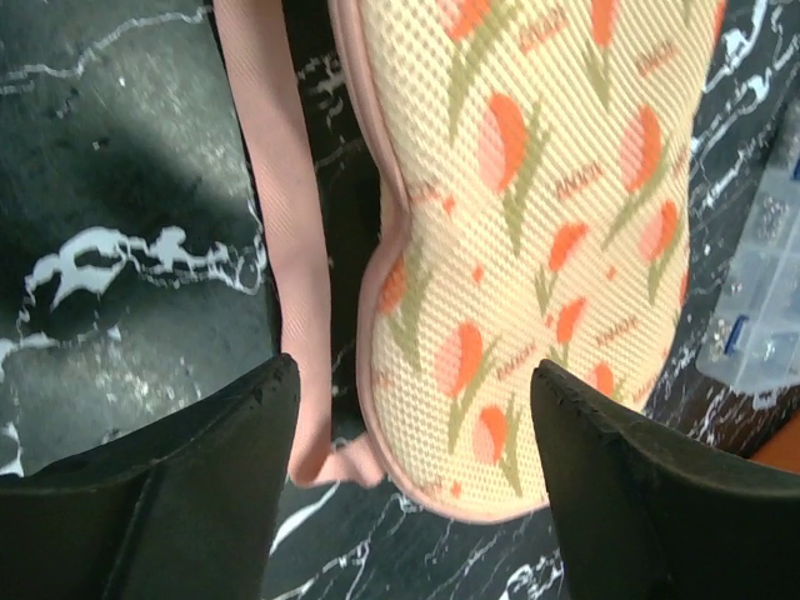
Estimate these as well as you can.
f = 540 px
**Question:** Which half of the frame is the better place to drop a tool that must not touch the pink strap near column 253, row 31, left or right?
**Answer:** right

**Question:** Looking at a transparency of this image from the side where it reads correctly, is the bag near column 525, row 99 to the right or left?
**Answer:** right

